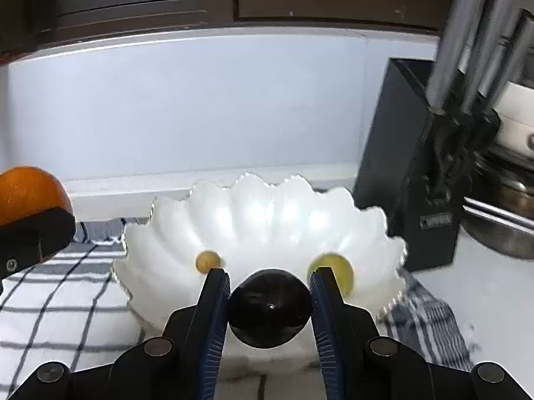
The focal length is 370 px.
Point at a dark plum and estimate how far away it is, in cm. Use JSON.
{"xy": [269, 308], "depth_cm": 10.7}
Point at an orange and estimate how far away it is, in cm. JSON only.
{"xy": [25, 195], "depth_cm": 12.4}
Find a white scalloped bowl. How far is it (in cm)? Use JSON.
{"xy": [264, 222], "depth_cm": 44.7}
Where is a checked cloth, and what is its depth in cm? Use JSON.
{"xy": [57, 305], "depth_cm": 33.4}
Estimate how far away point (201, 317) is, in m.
0.09
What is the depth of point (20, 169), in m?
0.13
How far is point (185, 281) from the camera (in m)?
0.37
